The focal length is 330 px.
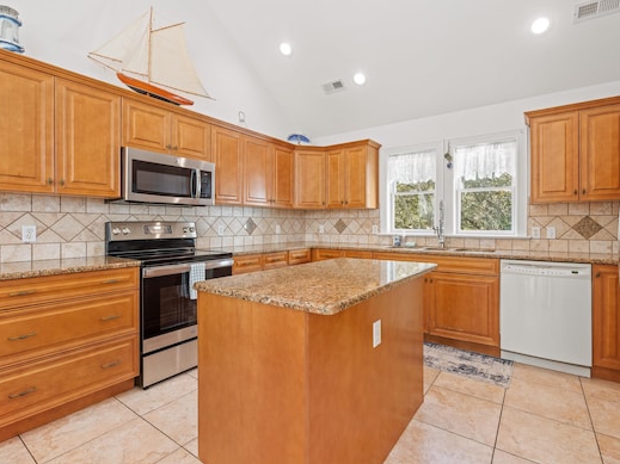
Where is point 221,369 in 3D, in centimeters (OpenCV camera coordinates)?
(-38, 60, 146)

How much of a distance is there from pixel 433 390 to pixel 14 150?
3.30 meters

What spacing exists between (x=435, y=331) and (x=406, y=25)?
3.08m

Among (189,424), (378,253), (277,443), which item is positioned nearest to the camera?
(277,443)

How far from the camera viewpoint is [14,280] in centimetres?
200

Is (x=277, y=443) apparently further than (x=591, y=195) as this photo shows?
No

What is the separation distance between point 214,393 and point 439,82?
12.0 feet

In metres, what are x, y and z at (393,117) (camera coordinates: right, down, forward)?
(1.10, -1.50, 4.16)

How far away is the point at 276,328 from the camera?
4.10ft

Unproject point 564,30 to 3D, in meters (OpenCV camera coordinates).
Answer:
(2.21, -1.75, 2.65)

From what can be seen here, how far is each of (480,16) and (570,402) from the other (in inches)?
127

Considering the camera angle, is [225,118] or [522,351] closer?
[522,351]

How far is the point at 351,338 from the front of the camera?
139 cm

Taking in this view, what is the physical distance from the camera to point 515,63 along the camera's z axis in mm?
3037

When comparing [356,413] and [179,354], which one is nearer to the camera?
[356,413]

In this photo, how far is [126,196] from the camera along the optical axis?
2700 millimetres

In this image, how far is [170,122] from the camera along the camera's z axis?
120 inches

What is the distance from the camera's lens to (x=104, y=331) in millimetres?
2362

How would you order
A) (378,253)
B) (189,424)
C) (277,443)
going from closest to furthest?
1. (277,443)
2. (189,424)
3. (378,253)

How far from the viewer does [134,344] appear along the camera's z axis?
8.24 ft

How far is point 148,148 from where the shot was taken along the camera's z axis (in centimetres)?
290

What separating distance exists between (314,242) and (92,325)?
3089 millimetres

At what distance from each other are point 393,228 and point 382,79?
1856 millimetres
